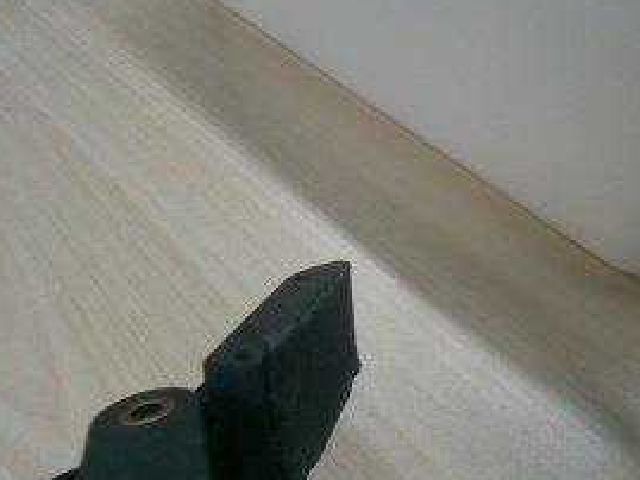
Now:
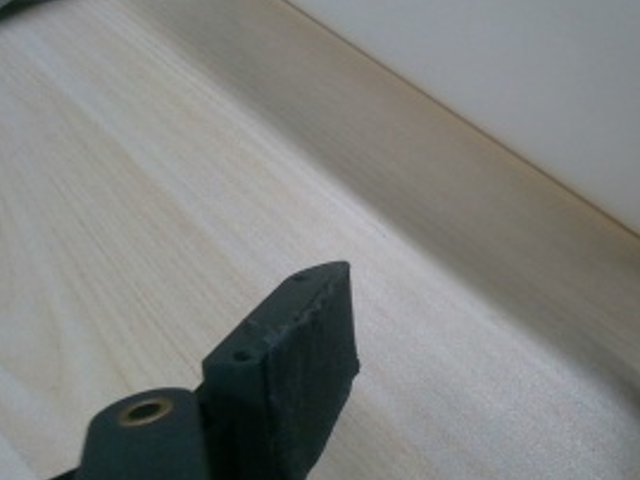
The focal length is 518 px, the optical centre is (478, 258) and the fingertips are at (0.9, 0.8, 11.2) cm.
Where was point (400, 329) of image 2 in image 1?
[378, 353]
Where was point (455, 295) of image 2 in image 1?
[430, 321]
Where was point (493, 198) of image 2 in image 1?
[467, 228]
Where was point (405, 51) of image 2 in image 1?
[384, 89]
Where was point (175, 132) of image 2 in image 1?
[167, 168]
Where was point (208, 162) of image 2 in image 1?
[198, 197]
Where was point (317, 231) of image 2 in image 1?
[301, 262]
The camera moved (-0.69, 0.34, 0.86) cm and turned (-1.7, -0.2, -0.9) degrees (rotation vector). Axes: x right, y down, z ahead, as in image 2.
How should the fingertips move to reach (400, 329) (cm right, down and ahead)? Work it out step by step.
In image 1: (378, 353)
Lens distortion: small
Corrected for the turn = (378, 353) rotated by (1.7, 0.2, 0.9) degrees = (379, 336)
Disparity in x = 379 - 400 = -21 px
Pixels from centre = 379 - 478 = -99 px
Depth = (focal length × move right - pixels from centre × move ahead) / disparity = (518 × (-0.69) - (-99) × 0.86) / (-21) = (-357.42 - (-85.14)) / (-21) = -272.28 / (-21) = 13.0 cm
Right of the camera = (x - centre x) × depth / focal length = (400 - 478) × 13.0 / 518 = -2.0 cm
Down from the camera = (y - centre y) × depth / focal length = (329 - 258) × 13.0 / 518 = 1.8 cm
Offset = (right, down, depth) - fingertips = (-2.0, 1.8, 13.0) - (0.9, 0.8, 11.2) = (-2.9, 1.0, 1.8) cm
If I closed now, would that point be between the fingertips? maybe
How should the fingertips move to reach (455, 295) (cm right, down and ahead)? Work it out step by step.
In image 1: (430, 321)
Lens distortion: small
Corrected for the turn = (430, 321) rotated by (1.7, 0.2, 0.9) degrees = (431, 305)
Disparity in x = 431 - 455 = -24 px
Pixels from centre = 431 - 478 = -47 px
Depth = (focal length × move right - pixels from centre × move ahead) / disparity = (518 × (-0.69) - (-47) × 0.86) / (-24) = (-357.42 - (-40.42)) / (-24) = -317 / (-24) = 13.2 cm
Right of the camera = (x - centre x) × depth / focal length = (455 - 478) × 13.2 / 518 = -0.6 cm
Down from the camera = (y - centre y) × depth / focal length = (295 - 258) × 13.2 / 518 = 0.9 cm
Offset = (right, down, depth) - fingertips = (-0.6, 0.9, 13.2) - (0.9, 0.8, 11.2) = (-1.5, 0.1, 2.0) cm
If I closed now, would that point be between the fingertips? no
